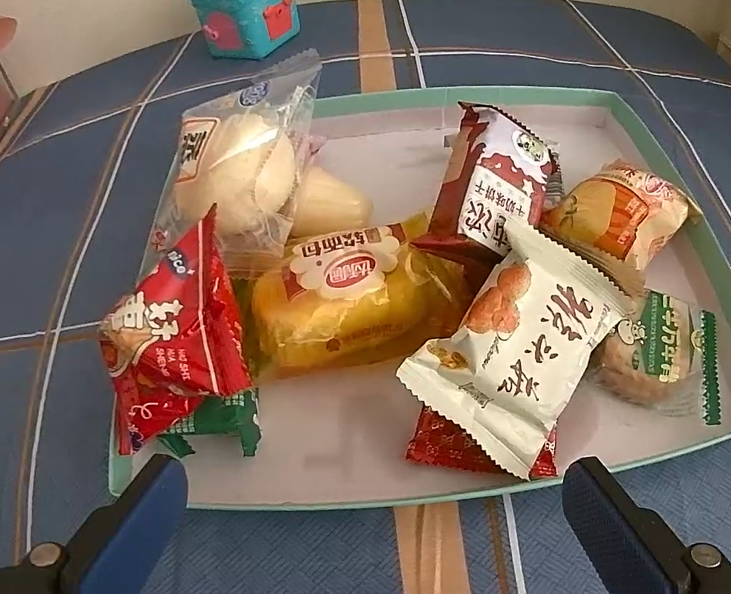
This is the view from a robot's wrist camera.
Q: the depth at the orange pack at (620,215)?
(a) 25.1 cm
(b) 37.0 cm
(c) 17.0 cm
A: c
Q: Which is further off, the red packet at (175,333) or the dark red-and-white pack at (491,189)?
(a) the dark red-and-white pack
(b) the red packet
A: a
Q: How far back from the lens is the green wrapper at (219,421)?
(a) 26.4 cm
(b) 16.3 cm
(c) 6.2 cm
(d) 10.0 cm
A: b
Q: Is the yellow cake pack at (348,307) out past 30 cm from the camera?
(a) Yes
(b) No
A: b
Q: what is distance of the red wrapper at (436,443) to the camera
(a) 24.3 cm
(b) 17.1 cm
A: b
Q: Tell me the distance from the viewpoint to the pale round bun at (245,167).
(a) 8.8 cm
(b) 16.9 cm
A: b
